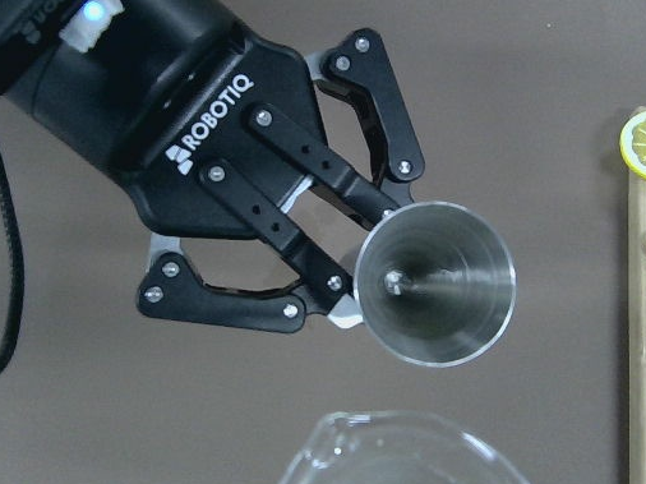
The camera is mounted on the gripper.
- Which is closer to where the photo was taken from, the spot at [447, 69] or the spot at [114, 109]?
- the spot at [114, 109]
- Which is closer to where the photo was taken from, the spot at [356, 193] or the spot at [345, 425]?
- the spot at [356, 193]
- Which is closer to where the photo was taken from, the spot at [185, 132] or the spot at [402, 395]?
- the spot at [185, 132]
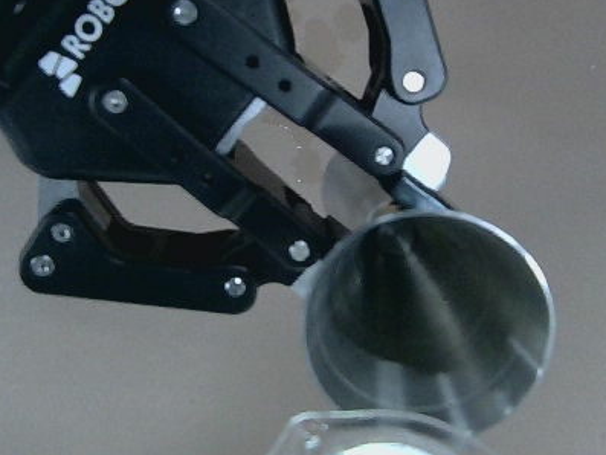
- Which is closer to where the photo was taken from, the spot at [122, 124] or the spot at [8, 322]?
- the spot at [122, 124]
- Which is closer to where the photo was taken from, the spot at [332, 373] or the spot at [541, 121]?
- the spot at [332, 373]
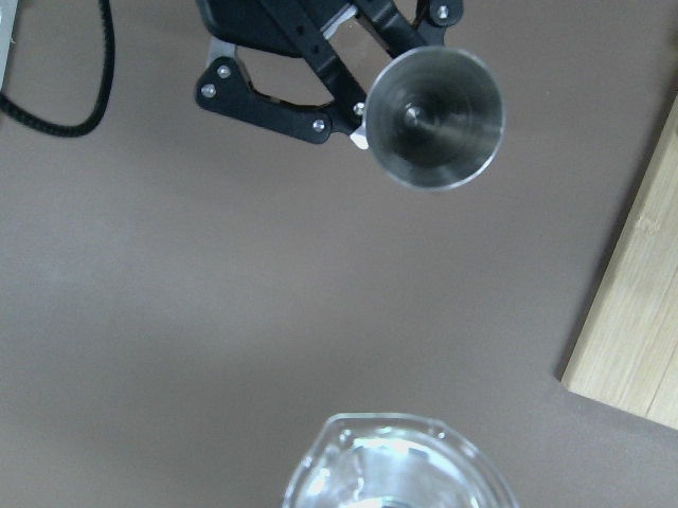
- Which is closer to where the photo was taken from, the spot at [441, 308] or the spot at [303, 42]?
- the spot at [303, 42]
